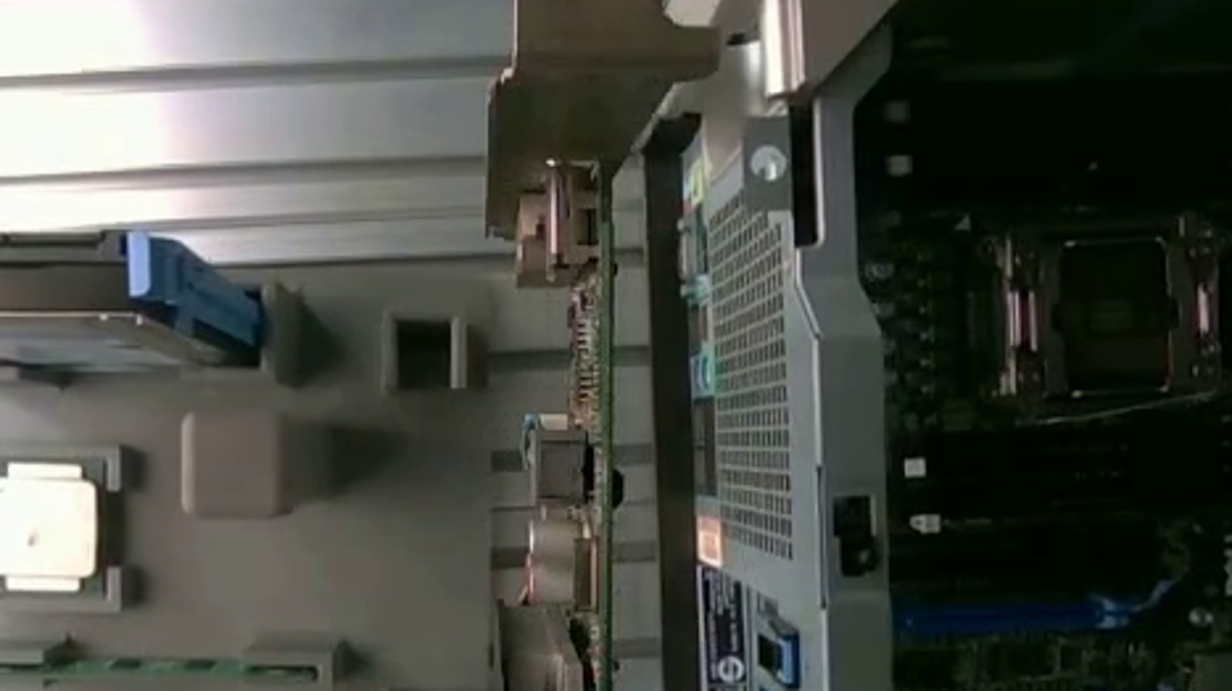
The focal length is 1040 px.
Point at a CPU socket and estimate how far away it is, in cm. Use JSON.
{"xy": [1104, 301], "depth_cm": 40.1}
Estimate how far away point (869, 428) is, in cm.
25.3
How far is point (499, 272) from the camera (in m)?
0.419
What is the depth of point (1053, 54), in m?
0.380
